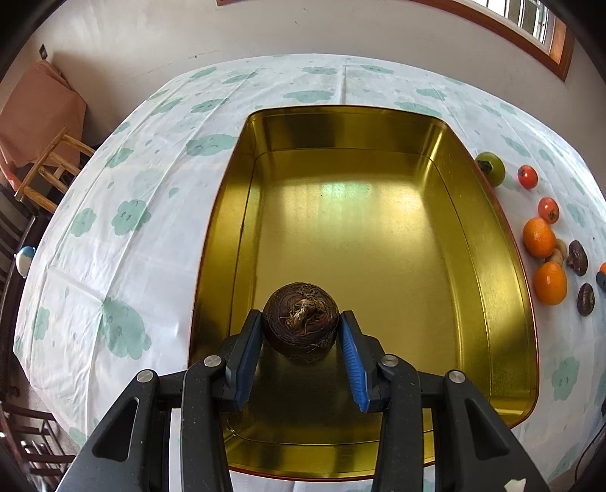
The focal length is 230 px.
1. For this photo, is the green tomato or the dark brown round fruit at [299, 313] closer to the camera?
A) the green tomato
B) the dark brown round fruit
B
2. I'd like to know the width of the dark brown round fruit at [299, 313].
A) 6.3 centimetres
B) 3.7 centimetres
B
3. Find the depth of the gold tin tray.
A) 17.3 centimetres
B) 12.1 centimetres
A
